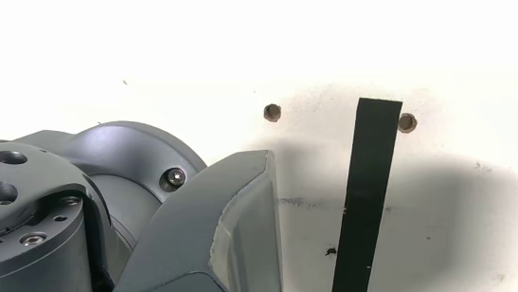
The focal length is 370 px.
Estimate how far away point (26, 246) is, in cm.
9.7
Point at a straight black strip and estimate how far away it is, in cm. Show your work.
Position in the image: (366, 197)
Opposite edges: (345, 196), (384, 203)
Size in pixels = √((384 − 345)² + (203 − 196)²) = 40 px
Physical size ≈ 2.0 cm
Distance = focal length × physical size ÷ size in pixels = 370 × 2.0 ÷ 40 = 18.5 cm
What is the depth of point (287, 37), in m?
0.167
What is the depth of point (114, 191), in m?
0.171
